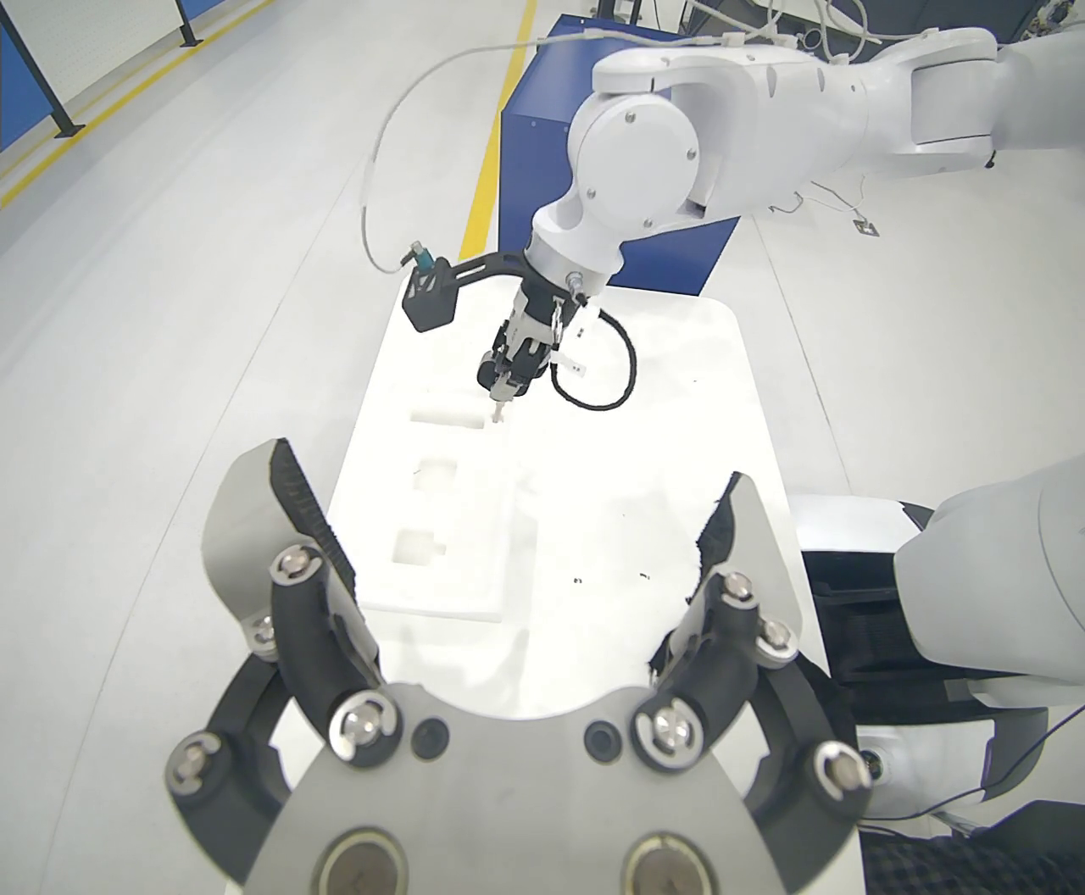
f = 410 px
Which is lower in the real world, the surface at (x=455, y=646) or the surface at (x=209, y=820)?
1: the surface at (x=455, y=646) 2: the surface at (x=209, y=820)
1
